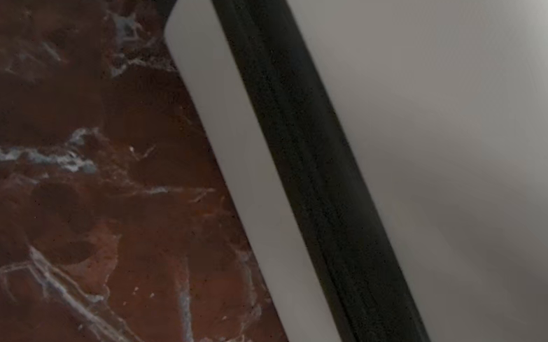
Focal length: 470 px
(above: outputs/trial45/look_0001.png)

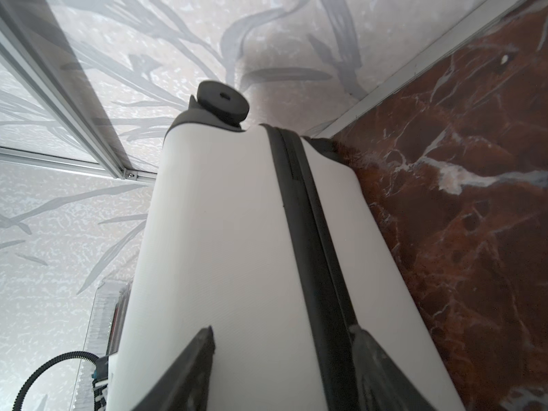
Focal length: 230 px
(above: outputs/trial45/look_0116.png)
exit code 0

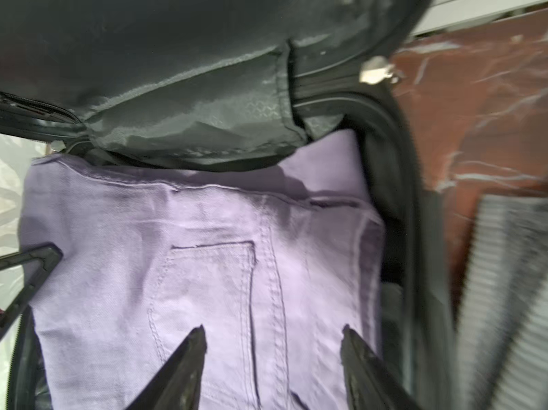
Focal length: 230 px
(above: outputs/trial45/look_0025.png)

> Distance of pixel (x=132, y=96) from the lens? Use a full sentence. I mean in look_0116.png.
From the look of it, pixel (x=132, y=96) is 0.378 meters from the camera.
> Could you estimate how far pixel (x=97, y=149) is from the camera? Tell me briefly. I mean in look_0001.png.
The picture puts pixel (x=97, y=149) at a depth of 0.253 meters.
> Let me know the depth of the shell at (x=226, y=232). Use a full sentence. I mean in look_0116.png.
The shell at (x=226, y=232) appears at a camera distance of 0.142 meters.
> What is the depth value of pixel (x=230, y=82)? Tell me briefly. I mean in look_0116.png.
In camera coordinates, pixel (x=230, y=82) has a depth of 0.328 meters.
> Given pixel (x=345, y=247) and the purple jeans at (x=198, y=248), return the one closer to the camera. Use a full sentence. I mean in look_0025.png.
Between pixel (x=345, y=247) and the purple jeans at (x=198, y=248), the one more in the foreground is pixel (x=345, y=247).
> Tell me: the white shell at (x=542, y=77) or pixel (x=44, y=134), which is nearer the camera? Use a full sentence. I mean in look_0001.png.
Between the white shell at (x=542, y=77) and pixel (x=44, y=134), the one that comes first in depth is the white shell at (x=542, y=77).
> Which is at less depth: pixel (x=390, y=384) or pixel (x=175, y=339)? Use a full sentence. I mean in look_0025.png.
Pixel (x=390, y=384) and pixel (x=175, y=339) differ in depth, and the closer of them is pixel (x=390, y=384).
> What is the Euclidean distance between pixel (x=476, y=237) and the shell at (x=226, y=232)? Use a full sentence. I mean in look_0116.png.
Pixel (x=476, y=237) and the shell at (x=226, y=232) sit about 0.173 meters from each other.
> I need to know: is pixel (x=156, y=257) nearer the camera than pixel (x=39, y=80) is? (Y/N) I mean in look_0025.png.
N.
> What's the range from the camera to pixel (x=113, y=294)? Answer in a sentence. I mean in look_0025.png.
The distance between the camera and pixel (x=113, y=294) comes out to 0.246 meters.
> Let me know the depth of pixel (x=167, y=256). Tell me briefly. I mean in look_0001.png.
Measured from the camera, pixel (x=167, y=256) is 0.252 meters away.
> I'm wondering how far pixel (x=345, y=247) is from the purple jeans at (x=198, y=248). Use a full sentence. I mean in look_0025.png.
Pixel (x=345, y=247) lies at a distance from the purple jeans at (x=198, y=248) of about 0.145 meters.
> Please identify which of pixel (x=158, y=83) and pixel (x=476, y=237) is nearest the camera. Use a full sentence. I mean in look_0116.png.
Of pixel (x=158, y=83) and pixel (x=476, y=237), the one in front from the camera's view is pixel (x=476, y=237).
